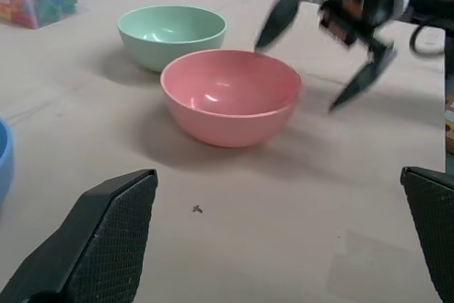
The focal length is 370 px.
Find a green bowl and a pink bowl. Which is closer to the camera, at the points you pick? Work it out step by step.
Green bowl: at (178, 25), depth ≈ 52.0 cm
Pink bowl: at (233, 99), depth ≈ 40.0 cm
Compare the depths: 40.0 < 52.0
Closer: pink bowl
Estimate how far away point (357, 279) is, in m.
0.254
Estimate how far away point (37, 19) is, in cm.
55.7
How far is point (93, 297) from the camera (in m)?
0.063
